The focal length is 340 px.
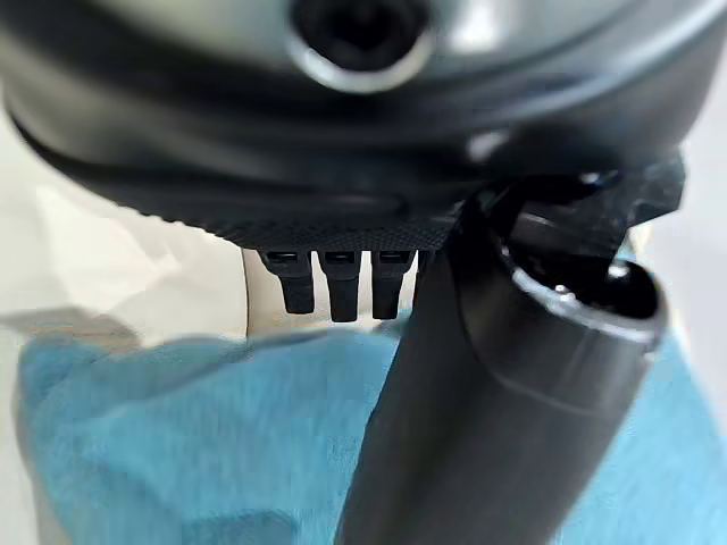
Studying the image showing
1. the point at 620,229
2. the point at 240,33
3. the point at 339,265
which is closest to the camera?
the point at 240,33

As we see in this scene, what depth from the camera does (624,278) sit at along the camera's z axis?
0.065 m

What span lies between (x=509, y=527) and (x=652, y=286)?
0.180ft

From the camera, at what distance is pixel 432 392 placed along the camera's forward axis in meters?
0.069

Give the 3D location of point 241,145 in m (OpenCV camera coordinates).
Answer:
(-0.020, -0.020, 0.050)

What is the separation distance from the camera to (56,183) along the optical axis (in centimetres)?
16.2

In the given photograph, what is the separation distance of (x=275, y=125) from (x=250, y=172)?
0.034 ft

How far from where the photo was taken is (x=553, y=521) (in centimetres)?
7.0

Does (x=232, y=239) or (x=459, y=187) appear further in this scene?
(x=232, y=239)

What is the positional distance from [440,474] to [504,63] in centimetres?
7.1

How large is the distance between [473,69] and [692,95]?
35 mm

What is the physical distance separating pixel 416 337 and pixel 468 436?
2.1 cm

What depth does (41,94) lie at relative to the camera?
0.046 meters

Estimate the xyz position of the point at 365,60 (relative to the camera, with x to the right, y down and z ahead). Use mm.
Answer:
(-2, -28, 43)

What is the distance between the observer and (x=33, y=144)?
5.5cm

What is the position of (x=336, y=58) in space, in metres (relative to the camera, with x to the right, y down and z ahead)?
(-0.005, -0.028, 0.043)

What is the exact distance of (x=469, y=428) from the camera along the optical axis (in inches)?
2.51

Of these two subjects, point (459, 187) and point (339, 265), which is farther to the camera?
point (339, 265)

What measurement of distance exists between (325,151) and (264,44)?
14 mm

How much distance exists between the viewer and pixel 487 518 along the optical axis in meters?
0.070

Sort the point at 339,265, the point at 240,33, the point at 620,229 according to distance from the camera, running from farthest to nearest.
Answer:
the point at 339,265
the point at 620,229
the point at 240,33

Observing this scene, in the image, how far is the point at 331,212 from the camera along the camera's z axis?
0.065m
